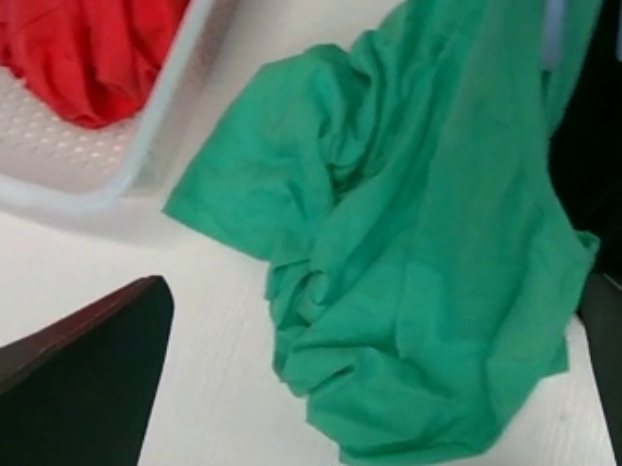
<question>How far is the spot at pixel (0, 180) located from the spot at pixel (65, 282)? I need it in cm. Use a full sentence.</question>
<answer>Between the spot at pixel (0, 180) and the spot at pixel (65, 282), the distance is 11.6cm.</answer>
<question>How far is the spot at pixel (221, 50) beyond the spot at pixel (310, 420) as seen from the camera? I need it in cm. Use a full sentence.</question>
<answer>The spot at pixel (221, 50) is farther from the camera than the spot at pixel (310, 420) by 11.9cm.</answer>
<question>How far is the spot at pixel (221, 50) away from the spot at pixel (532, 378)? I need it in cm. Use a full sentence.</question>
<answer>The distance of the spot at pixel (221, 50) from the spot at pixel (532, 378) is about 34.9cm.</answer>
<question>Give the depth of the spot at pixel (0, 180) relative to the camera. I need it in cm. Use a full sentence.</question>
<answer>Along the camera's viewing axis, the spot at pixel (0, 180) is 46.7cm out.</answer>
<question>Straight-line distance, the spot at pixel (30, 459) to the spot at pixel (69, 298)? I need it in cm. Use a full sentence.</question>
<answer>The vector from the spot at pixel (30, 459) to the spot at pixel (69, 298) has a length of 48.0cm.</answer>
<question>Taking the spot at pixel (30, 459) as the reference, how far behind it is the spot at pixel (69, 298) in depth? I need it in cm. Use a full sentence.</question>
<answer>Seen from the camera, the spot at pixel (69, 298) lies further off than the spot at pixel (30, 459) by about 45.8cm.</answer>
